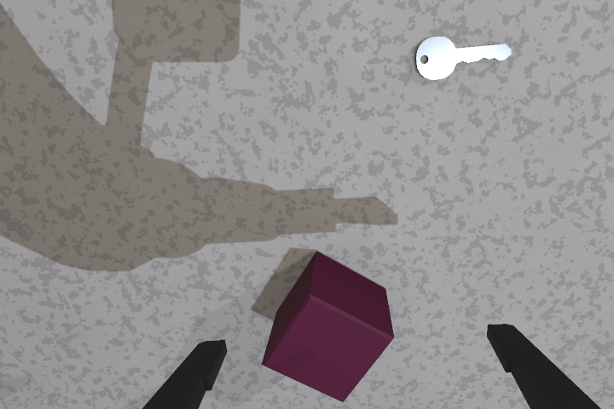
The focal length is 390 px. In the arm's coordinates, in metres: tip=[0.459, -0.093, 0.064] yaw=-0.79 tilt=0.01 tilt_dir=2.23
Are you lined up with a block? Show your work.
Block: at (329, 328)
Going straight down, the gripper lands at: (353, 230)
Gap right in the picture ≈ -0.013 m
Gap up in the picture ≈ -0.029 m
Picture right, in the arm's axes = (cos(yaw), sin(yaw)) = (cos(-0.79), sin(-0.79)) = (0.704, -0.710)
Picture up, in the arm's axes = (-sin(yaw), cos(yaw)) = (0.710, 0.704)
Move = gap right × picture right + gap up × picture up = -0.013 × (0.704, -0.710) + (-0.029) × (0.710, 0.704) = (-0.030, -0.011) m
Goal = tip + move = (0.459, -0.093) + (-0.030, -0.011) = (0.429, -0.104) m
Distance to move = √((-0.030)² + (-0.011)²) = 0.032 m
Lined up (within 0.02 m)? 0.032 ≥ 0.02, so no
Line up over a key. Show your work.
Key: at (450, 55)
Going straight down, the gripper lands at: (353, 230)
Gap right in the picture ≈ 0.052 m
Gap up in the picture ≈ 0.092 m
Picture right, in the arm's axes = (cos(yaw), sin(yaw)) = (cos(-0.79), sin(-0.79)) = (0.704, -0.710)
Picture up, in the arm's axes = (-sin(yaw), cos(yaw)) = (0.710, 0.704)
Move = gap right × picture right + gap up × picture up = 0.052 × (0.704, -0.710) + 0.092 × (0.710, 0.704) = (0.102, 0.028) m
Goal = tip + move = (0.459, -0.093) + (0.102, 0.028) = (0.561, -0.065) m
Distance to move = √(0.102² + 0.028²) = 0.106 m
Already lined up (within 0.02 m)? 0.106 ≥ 0.02, so no
